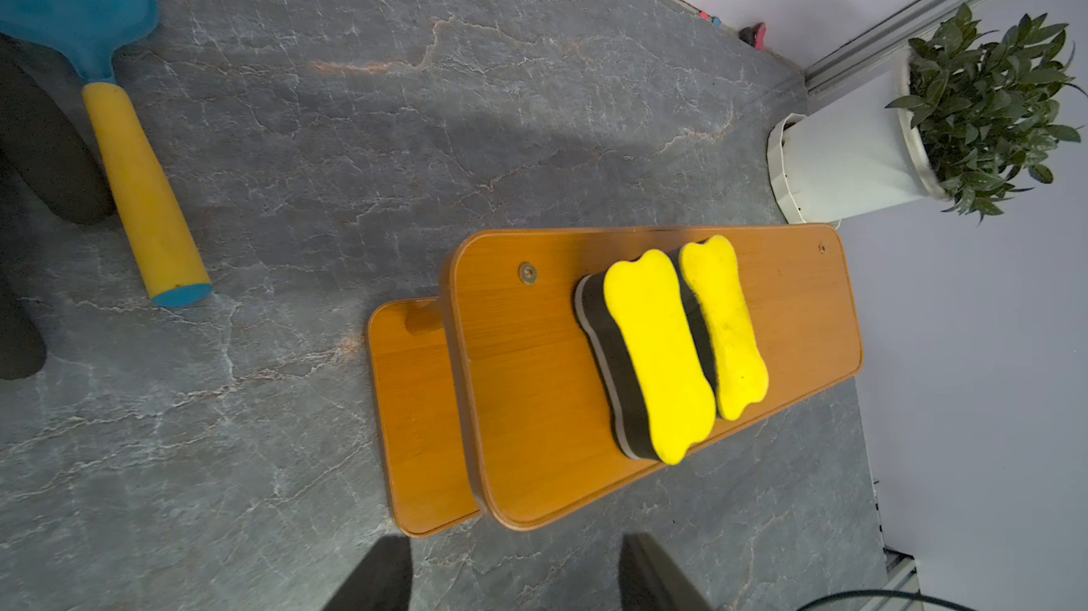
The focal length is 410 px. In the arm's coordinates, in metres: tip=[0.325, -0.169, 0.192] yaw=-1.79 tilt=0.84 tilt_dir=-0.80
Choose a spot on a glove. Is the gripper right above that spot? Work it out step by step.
Glove: at (33, 125)
Where the gripper would land: (353, 471)
Gap right in the image ~ -0.146 m
Gap up in the image ~ 0.146 m
Image right, in the arm's axes = (cos(yaw), sin(yaw)) = (cos(-1.79), sin(-1.79)) = (-0.217, -0.976)
Image up, in the arm's axes = (-sin(yaw), cos(yaw)) = (0.976, -0.217)
Move = gap right * image right + gap up * image up = -0.146 * (-0.217, -0.976) + 0.146 * (0.976, -0.217) = (0.174, 0.111) m
New position = tip + move = (0.325, -0.169) + (0.174, 0.111) = (0.499, -0.058) m
Length of the move = sqrt(0.174**2 + 0.111**2) = 0.206 m
Lined up (within 0.02 m)? 0.206 >= 0.02, so no
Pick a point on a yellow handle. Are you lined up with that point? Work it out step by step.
Yellow handle: at (175, 275)
Where the gripper would land: (353, 471)
Gap right in the image ~ -0.091 m
Gap up in the image ~ 0.091 m
Image right, in the arm's axes = (cos(yaw), sin(yaw)) = (cos(-1.79), sin(-1.79)) = (-0.217, -0.976)
Image up, in the arm's axes = (-sin(yaw), cos(yaw)) = (0.976, -0.217)
Move = gap right * image right + gap up * image up = -0.091 * (-0.217, -0.976) + 0.091 * (0.976, -0.217) = (0.109, 0.069) m
New position = tip + move = (0.325, -0.169) + (0.109, 0.069) = (0.434, -0.100) m
Length of the move = sqrt(0.109**2 + 0.069**2) = 0.129 m
Lined up (within 0.02 m)? 0.129 >= 0.02, so no
